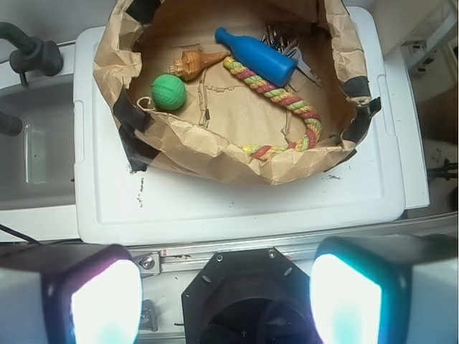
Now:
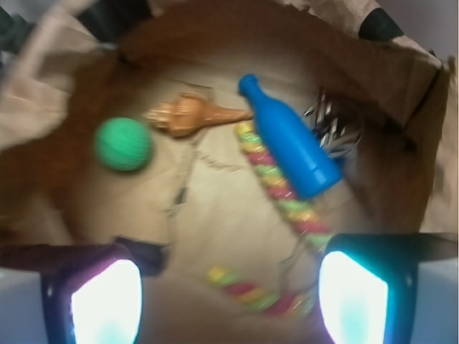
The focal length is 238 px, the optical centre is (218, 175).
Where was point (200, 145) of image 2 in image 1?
[205, 81]
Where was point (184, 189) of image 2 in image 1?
[207, 110]
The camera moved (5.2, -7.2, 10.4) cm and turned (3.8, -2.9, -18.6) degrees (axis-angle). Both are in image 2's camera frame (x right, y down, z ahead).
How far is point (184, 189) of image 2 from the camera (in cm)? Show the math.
Same point in image 1: (207, 110)
Lens distortion: small
Without the rotation = (207, 110) rotated by (-3.8, 2.9, 18.6) degrees = (237, 128)
Shift in y = 128 - 189 = -61 px
Pixels from centre = 128 - 175 = -47 px
Depth = (focal length · move down - pixels from centre · move ahead) / shift = (238 · (-7.2) - (-47) · 10.4) / (-61) = (-1713.6 - (-488.8)) / (-61) = -1224.8 / (-61) = 20.1 cm
